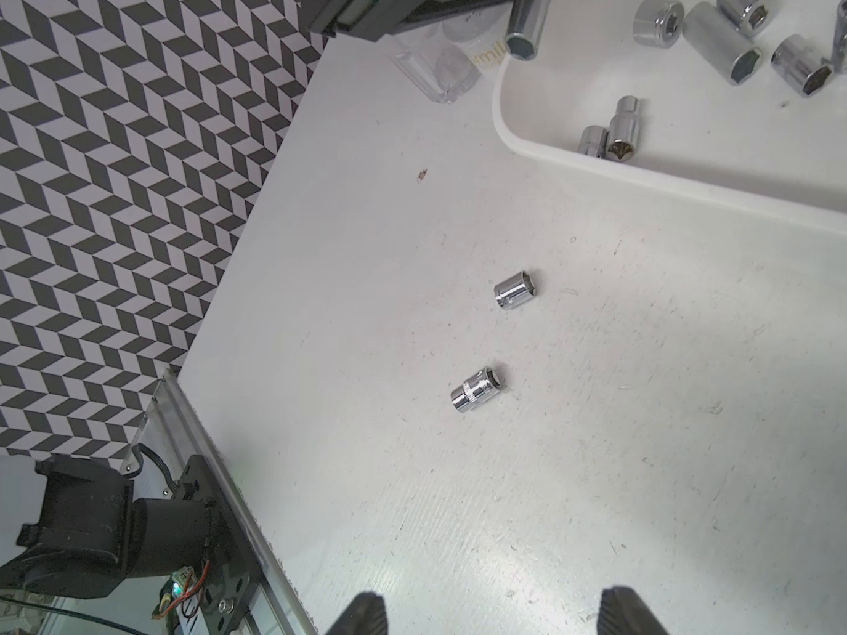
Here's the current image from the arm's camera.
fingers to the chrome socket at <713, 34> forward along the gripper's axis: 200 millimeters
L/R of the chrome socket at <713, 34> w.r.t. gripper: Right
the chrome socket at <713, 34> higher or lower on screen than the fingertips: Higher
